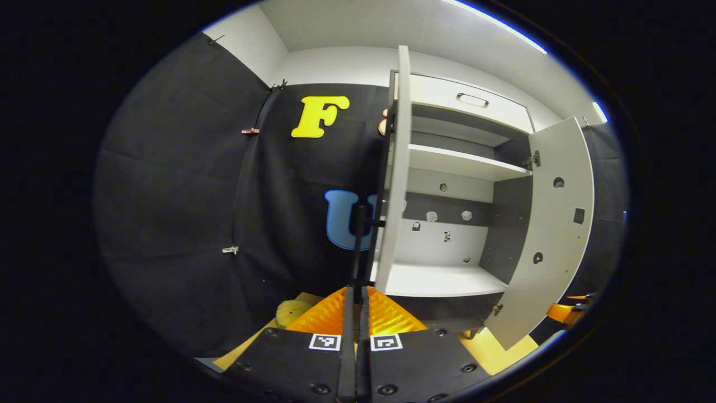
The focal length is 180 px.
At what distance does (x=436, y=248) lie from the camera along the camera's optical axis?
0.607 m

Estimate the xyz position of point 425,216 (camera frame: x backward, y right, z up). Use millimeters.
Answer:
(-609, 248, -50)

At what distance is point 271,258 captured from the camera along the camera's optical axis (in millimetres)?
786

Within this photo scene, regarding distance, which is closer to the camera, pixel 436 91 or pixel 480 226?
pixel 436 91

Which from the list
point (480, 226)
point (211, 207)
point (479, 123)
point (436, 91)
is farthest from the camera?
point (211, 207)

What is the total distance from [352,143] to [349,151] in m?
0.047

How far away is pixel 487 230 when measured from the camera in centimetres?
57.5

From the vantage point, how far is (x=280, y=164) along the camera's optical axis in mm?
755

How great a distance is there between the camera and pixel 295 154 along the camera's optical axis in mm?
753

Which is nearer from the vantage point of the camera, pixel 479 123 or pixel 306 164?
pixel 479 123

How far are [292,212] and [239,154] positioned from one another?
1.487ft

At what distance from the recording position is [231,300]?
740mm

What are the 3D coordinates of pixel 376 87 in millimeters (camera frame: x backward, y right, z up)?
(-736, 102, 691)

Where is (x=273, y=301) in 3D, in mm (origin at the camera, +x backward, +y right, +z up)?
(-815, -486, -637)

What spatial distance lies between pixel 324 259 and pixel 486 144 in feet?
2.974

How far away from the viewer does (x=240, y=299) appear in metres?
0.796

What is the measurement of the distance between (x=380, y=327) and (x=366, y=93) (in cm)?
97.0

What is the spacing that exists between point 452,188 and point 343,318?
0.639 m

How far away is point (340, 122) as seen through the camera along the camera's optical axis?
29.20 inches

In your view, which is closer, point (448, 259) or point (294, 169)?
point (448, 259)

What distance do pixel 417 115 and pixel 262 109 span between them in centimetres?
80.4

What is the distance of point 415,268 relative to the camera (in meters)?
0.562

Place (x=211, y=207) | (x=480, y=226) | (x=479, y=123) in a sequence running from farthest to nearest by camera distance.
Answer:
1. (x=211, y=207)
2. (x=480, y=226)
3. (x=479, y=123)
